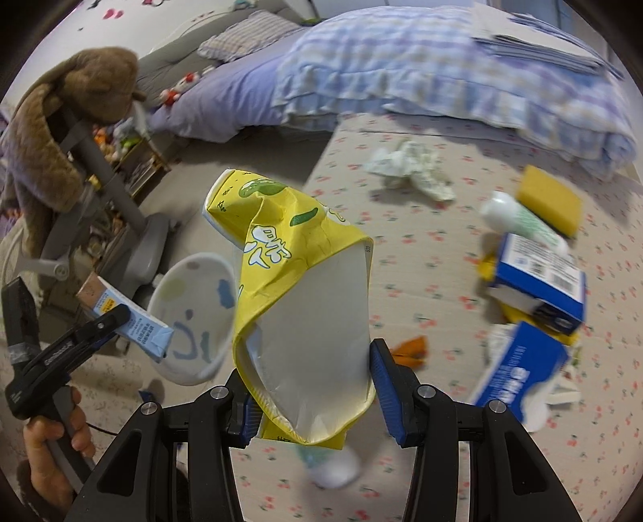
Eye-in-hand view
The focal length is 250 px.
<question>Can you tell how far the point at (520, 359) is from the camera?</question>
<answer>12.7 cm</answer>
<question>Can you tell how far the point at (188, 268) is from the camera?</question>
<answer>34.3 cm</answer>
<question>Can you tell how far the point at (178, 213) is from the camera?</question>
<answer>98.1 cm</answer>
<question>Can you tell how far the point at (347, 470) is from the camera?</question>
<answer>14.0 cm</answer>
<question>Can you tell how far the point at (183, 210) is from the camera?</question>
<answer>97.3 cm</answer>
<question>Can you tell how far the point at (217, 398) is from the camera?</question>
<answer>7.2 cm</answer>
